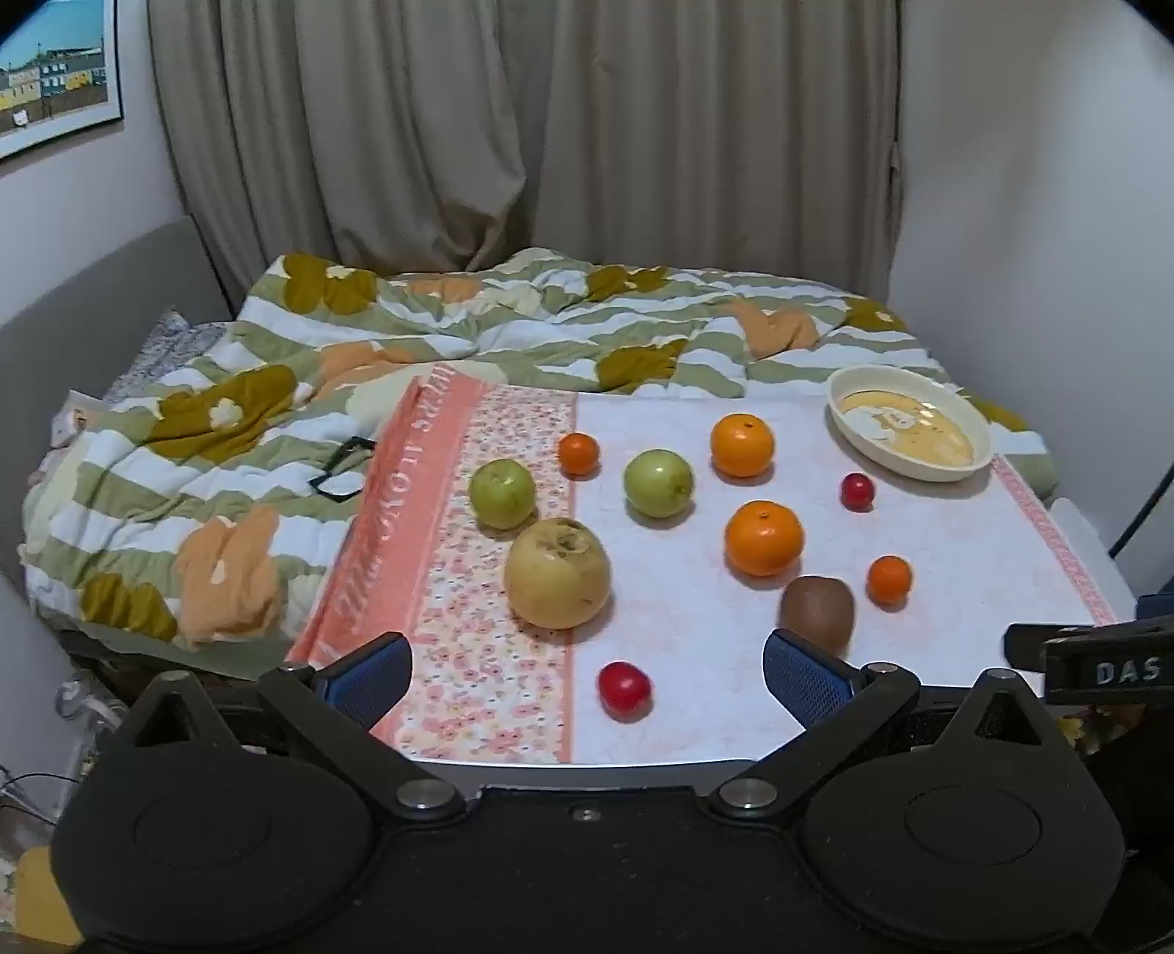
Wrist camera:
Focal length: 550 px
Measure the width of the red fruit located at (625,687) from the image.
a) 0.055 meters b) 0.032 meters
b

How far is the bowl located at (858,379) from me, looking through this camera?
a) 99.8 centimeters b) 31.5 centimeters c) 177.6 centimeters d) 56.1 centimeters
d

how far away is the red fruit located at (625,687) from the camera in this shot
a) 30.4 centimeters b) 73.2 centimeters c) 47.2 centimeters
a

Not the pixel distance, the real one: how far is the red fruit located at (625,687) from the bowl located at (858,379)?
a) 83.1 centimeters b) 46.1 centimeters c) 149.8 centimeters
b

